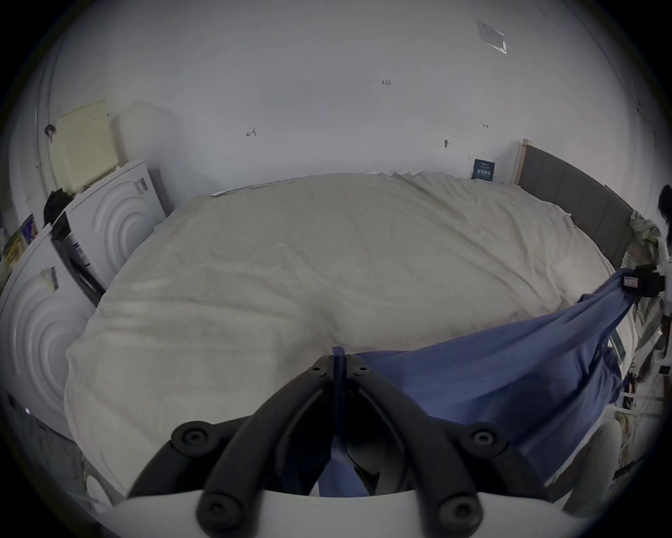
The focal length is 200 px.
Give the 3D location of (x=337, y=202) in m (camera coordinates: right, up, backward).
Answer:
(0.003, 0.207, -0.596)

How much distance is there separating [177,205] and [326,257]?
116.0 cm

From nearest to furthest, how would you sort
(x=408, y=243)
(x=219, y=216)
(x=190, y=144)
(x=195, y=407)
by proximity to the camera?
1. (x=195, y=407)
2. (x=408, y=243)
3. (x=219, y=216)
4. (x=190, y=144)

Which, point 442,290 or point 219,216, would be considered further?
point 219,216

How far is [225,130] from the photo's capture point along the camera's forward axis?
71.8cm

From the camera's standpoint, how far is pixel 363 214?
53.2 centimetres

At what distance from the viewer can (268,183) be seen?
81.2cm

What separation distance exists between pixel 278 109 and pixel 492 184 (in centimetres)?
117.6

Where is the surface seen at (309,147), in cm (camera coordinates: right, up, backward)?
(-12.9, 58.0, -83.0)

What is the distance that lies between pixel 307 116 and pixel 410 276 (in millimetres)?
848

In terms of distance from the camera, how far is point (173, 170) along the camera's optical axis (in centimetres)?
78.7

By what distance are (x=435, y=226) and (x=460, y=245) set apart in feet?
0.298

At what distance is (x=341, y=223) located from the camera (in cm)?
49.9

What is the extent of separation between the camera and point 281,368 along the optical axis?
238mm

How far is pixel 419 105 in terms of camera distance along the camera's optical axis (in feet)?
2.268

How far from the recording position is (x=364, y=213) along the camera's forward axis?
535 millimetres

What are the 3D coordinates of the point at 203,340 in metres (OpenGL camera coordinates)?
(-0.215, -0.115, -0.264)

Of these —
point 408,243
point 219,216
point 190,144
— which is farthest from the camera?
point 190,144

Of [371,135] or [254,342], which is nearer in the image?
[254,342]

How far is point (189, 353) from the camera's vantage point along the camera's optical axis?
0.246m

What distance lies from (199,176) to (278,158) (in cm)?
46.9

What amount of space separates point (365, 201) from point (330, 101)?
0.564m
